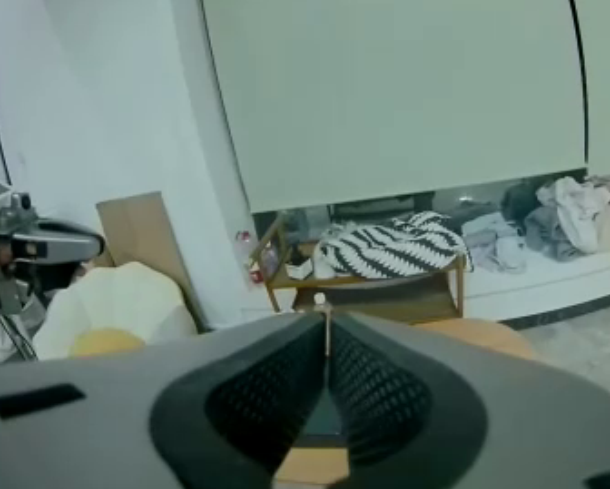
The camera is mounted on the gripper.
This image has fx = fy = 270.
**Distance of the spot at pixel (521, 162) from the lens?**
I'd say 96.8 cm.

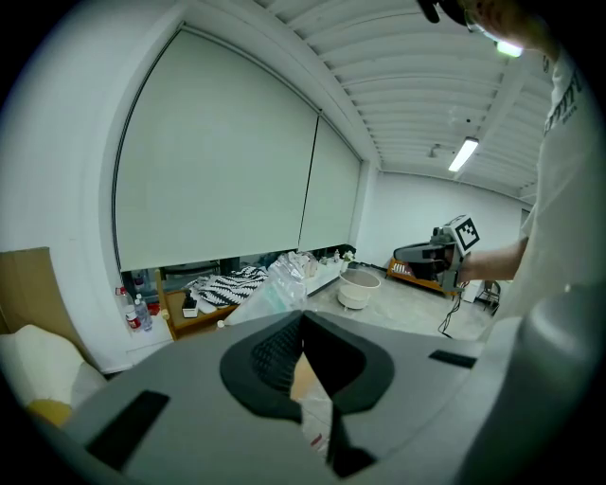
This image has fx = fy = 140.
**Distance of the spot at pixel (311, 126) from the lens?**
I'd say 143.8 cm.

